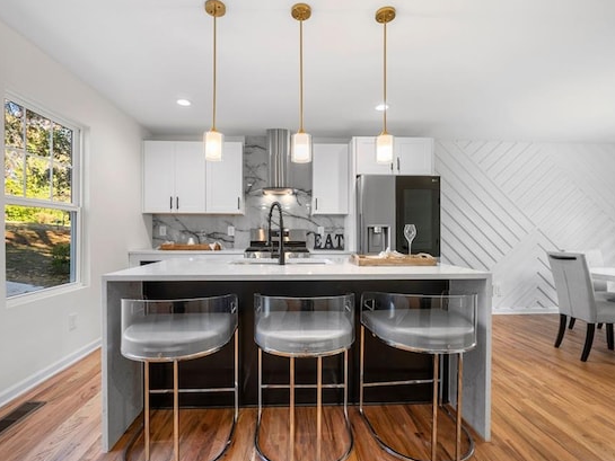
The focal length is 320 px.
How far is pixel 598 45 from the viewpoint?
87.4 inches

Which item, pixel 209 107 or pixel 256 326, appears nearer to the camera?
pixel 256 326

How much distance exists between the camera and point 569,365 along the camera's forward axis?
267cm

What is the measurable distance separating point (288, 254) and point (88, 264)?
1817 mm

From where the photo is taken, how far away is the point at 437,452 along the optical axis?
1.58 metres

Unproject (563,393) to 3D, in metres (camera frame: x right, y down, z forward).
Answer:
(1.72, 1.10, 2.21)

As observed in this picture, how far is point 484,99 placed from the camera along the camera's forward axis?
3078mm

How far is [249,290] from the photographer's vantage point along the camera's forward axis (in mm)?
1922

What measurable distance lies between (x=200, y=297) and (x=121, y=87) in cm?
212

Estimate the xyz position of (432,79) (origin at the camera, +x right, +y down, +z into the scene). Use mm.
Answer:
(1023, -1242, 2655)

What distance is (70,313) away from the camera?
8.30 ft

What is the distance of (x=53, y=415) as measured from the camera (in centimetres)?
182

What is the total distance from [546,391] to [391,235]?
188cm

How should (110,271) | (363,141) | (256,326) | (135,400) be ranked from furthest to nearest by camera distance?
(363,141)
(110,271)
(135,400)
(256,326)

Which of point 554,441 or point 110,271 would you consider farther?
point 110,271

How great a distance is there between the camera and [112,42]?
6.84ft

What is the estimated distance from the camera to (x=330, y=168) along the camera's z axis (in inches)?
159

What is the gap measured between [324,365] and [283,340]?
691 mm

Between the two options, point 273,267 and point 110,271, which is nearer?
point 273,267

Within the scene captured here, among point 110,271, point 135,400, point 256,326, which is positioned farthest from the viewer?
point 110,271

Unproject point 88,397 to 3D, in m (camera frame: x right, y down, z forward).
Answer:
(-1.44, 1.09, 2.04)

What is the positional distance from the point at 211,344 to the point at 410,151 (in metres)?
3.29

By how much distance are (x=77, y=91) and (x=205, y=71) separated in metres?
1.14
